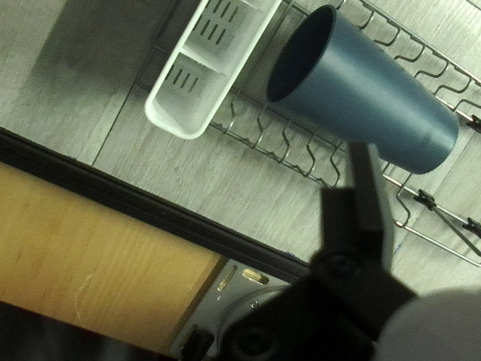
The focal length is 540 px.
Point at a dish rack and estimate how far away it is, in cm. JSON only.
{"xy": [307, 151], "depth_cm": 51.1}
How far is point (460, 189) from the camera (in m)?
0.56
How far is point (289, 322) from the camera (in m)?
0.10
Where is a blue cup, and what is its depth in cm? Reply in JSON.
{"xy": [340, 84], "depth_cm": 39.7}
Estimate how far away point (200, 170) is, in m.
0.50
